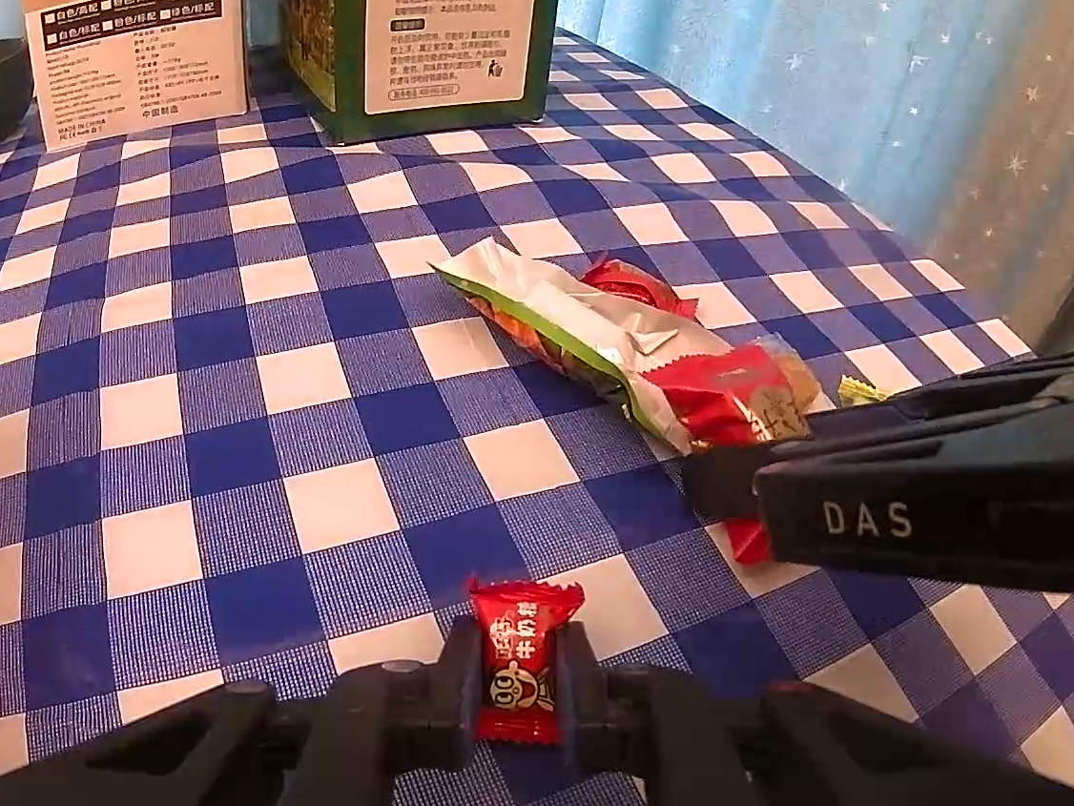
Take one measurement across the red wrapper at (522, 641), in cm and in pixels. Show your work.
Physical span: about 3.5 cm
Edges: (515, 741), (527, 582)
Span in pixels = sqrt((527 - 515)^2 + (741 - 582)^2) = 159 px
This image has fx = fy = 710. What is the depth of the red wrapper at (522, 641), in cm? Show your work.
Distance = focal length * physical span / span in pixels = 710 * 3.5 / 159 = 15.6 cm
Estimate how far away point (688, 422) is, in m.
0.201
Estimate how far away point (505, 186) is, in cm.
31.7
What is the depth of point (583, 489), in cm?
20.9
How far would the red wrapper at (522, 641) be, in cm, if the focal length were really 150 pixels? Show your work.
Distance = focal length * physical span / span in pixels = 150 * 3.5 / 159 = 3.3 cm
